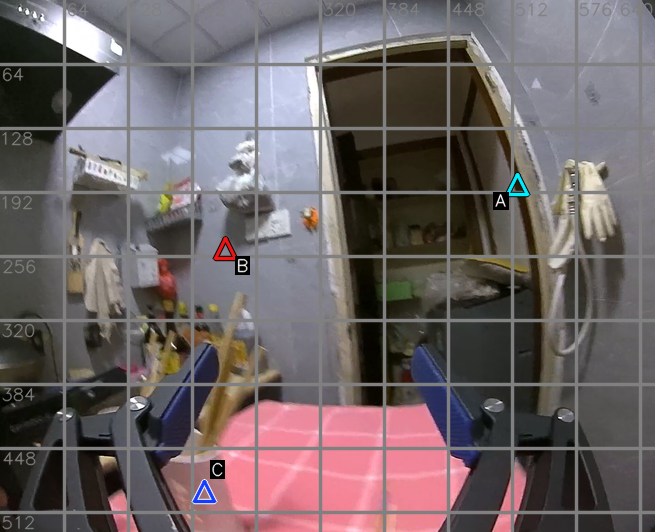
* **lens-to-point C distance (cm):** 17.8
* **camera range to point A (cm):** 83.8
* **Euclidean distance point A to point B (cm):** 112.7
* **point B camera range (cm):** 102.6
